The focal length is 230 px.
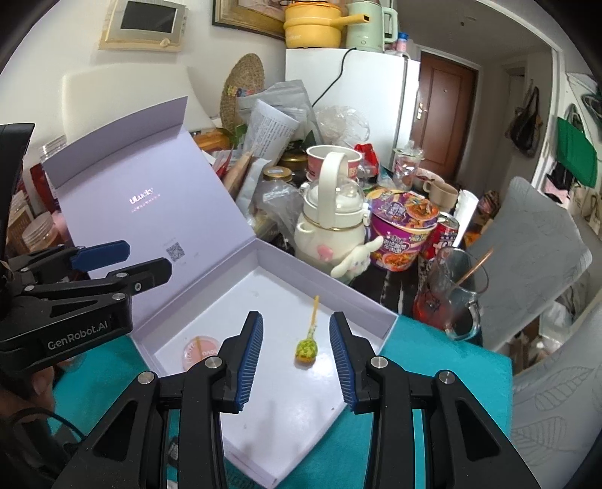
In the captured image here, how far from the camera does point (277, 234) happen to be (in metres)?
0.438

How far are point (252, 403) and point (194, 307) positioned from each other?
0.144 m

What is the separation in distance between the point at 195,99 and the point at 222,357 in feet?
2.017

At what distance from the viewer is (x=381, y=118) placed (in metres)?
0.695

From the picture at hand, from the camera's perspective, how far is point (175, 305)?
253 mm

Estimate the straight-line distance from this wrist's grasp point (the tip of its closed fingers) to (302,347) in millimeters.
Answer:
131

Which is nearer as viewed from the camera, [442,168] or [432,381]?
[432,381]

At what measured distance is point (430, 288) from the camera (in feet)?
0.878

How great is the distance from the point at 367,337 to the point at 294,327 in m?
0.095

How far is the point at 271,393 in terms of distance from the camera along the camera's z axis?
22.5cm

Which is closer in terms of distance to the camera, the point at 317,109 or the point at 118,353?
the point at 118,353

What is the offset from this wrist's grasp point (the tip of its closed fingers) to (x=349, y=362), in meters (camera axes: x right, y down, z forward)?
(0.019, 0.004, -0.049)

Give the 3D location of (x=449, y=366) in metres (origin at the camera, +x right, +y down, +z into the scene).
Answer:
(0.201, 0.144, 0.229)

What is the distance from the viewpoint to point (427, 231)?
327 millimetres

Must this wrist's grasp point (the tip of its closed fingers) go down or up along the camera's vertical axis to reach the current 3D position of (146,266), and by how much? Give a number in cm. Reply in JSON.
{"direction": "up", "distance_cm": 3.0}

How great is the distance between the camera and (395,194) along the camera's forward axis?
39.8cm

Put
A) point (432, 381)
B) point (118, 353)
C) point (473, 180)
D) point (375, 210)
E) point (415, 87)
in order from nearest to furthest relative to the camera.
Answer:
point (432, 381) → point (118, 353) → point (375, 210) → point (415, 87) → point (473, 180)

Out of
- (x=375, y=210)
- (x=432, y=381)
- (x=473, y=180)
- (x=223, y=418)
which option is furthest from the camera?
(x=473, y=180)

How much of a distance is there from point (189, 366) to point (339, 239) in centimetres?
23.8

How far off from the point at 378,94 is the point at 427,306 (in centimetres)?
74.6

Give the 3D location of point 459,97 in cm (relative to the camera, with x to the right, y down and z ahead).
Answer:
(235.6, -229.2, 212.0)

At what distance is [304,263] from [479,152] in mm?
3350

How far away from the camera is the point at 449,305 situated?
0.244m

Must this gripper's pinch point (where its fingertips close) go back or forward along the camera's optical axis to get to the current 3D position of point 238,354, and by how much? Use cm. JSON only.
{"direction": "back", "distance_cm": 4.5}

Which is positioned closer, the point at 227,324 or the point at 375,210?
the point at 227,324

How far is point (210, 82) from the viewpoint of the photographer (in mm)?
501

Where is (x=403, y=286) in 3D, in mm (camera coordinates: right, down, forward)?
(185, 51, 366)
